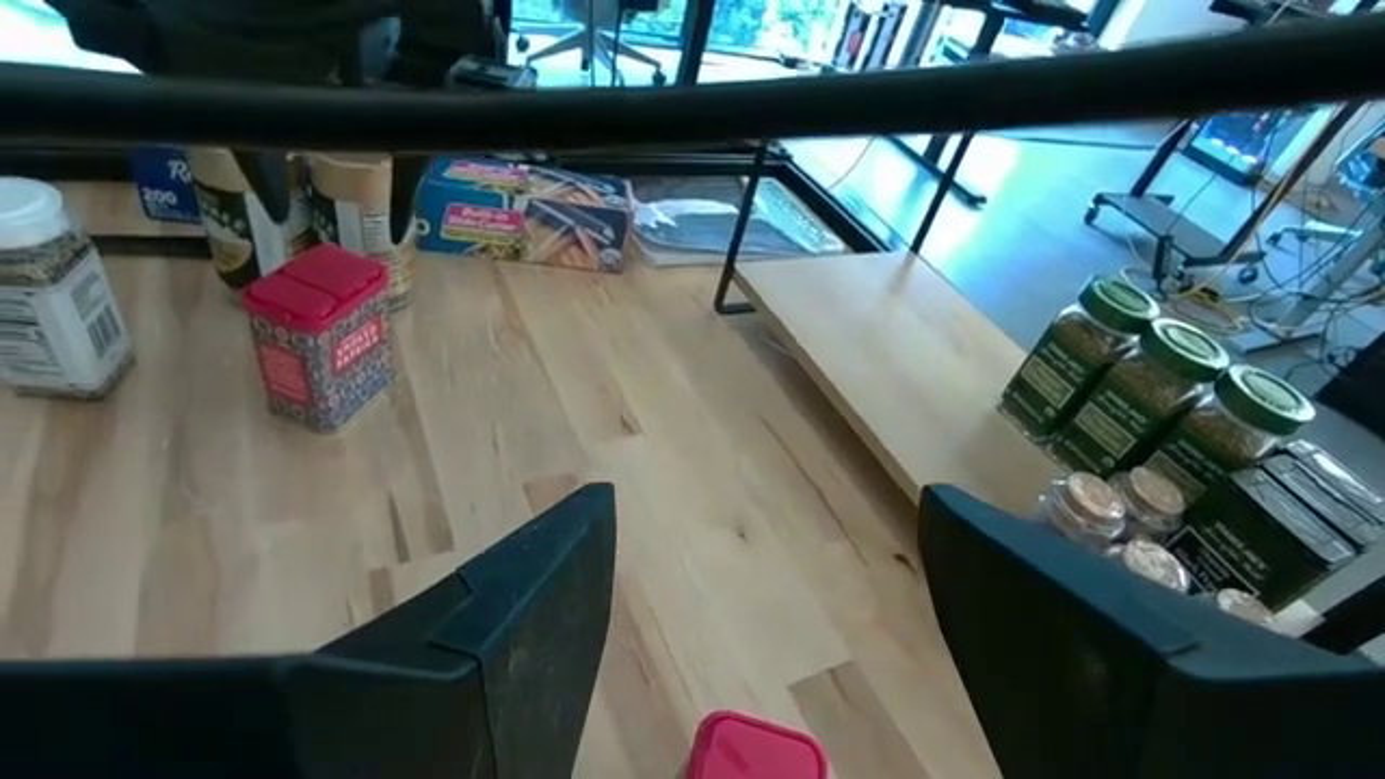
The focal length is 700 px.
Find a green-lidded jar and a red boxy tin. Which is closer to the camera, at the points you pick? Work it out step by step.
Green-lidded jar: pixel (1093, 332), depth: about 42.6 cm
Red boxy tin: pixel (747, 747), depth: about 24.0 cm
Comparison: 24.0 < 42.6
Closer to the camera: red boxy tin
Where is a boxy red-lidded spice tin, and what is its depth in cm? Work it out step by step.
Pixel: (314, 304)
Edges: (306, 251), (348, 421)
Size in pixels = sqrt((348 - 306)^2 + (421 - 251)^2) = 175 px
Real size: about 9.7 cm
Distance from the camera = focal length * real size / size in pixels = 700 * 9.7 / 175 = 38.8 cm
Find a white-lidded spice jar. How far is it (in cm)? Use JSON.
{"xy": [66, 338], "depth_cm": 34.8}
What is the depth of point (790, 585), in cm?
39.6
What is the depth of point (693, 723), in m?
0.324
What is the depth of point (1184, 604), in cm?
6.7
